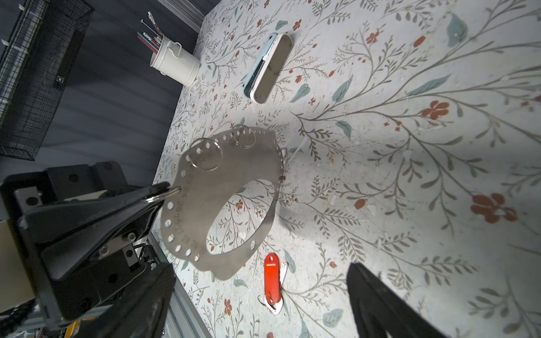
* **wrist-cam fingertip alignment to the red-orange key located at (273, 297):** 1.6 cm right, 13.3 cm down
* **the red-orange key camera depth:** 21.3 cm
